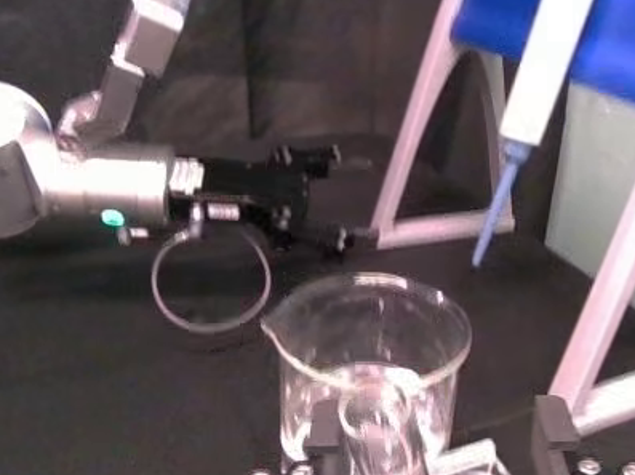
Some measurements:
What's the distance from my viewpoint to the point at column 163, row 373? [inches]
17.8 inches
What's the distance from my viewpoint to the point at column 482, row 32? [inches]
19.7 inches
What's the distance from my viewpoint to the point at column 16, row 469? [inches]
15.0 inches
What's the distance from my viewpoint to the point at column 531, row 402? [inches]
17.1 inches
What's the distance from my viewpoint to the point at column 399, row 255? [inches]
24.3 inches
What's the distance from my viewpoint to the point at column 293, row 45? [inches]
34.4 inches
